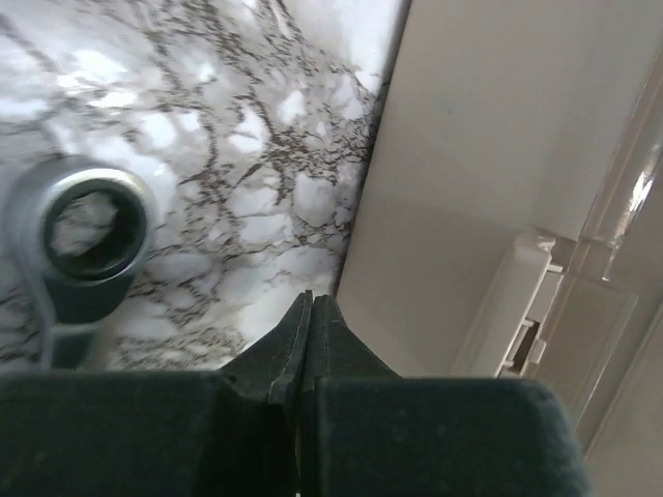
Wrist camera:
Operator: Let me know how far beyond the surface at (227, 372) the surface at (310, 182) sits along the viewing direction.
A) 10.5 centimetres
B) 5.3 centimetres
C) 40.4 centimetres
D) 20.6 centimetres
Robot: A)
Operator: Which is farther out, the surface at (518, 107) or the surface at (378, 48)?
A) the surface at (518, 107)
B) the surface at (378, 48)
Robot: B)
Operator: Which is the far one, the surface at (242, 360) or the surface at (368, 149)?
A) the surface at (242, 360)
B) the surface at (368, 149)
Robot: B)
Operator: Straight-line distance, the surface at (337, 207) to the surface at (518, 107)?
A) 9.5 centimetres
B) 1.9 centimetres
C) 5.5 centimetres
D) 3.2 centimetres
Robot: A)
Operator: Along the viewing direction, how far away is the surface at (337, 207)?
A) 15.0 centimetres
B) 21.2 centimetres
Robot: B)
